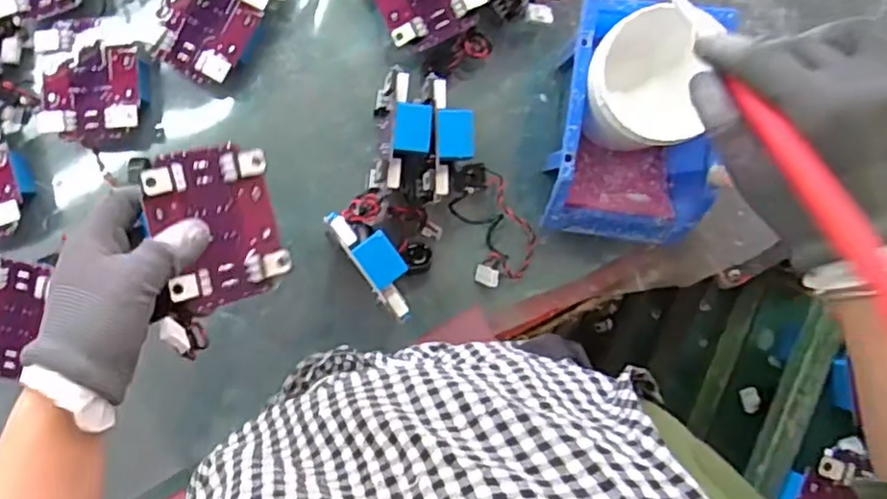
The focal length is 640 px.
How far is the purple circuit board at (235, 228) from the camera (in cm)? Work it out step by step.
Edges: (192, 148), (233, 302)
Physical size ~ 10.2 cm
Apparent size = sqrt((233 - 192)**2 + (302 - 148)**2) = 159 px
Distance from the camera = focal length * physical size / apparent size = 640 * 10.2 / 159 = 41.1 cm
